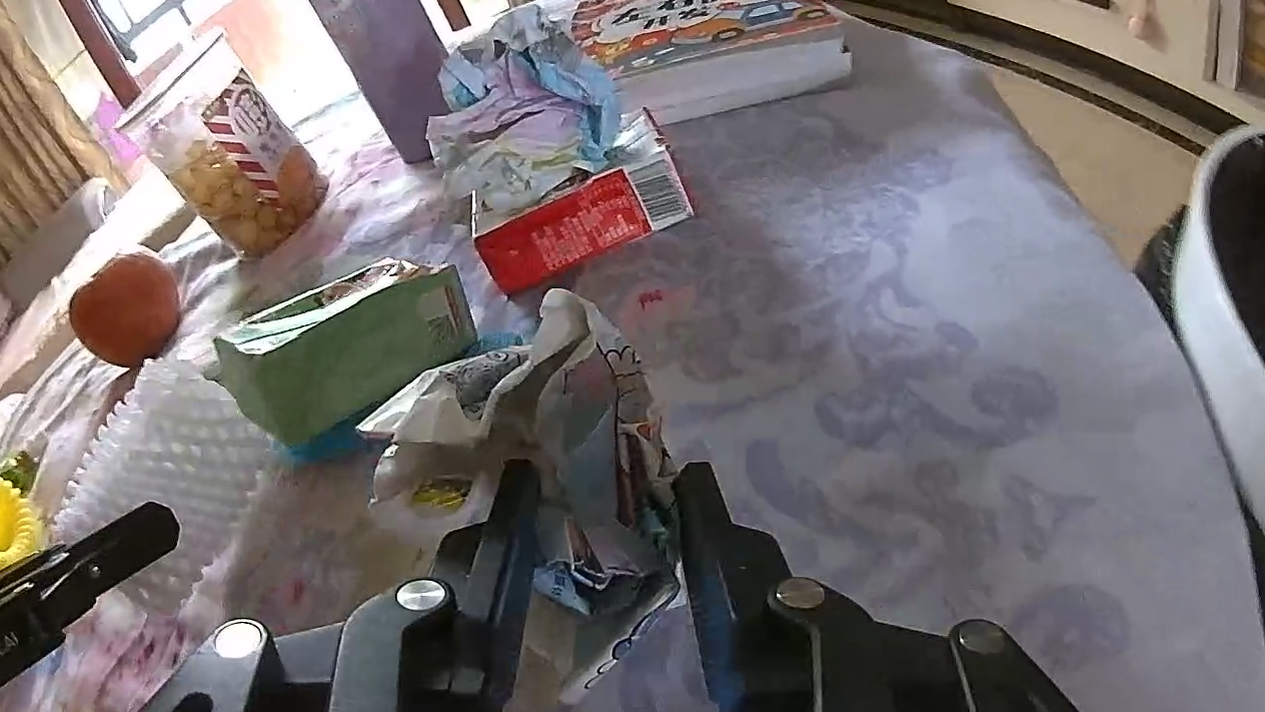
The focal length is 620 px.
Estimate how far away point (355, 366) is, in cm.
17.5
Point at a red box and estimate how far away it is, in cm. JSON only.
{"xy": [637, 198], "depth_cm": 21.2}
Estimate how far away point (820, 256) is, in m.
0.175
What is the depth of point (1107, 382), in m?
0.109
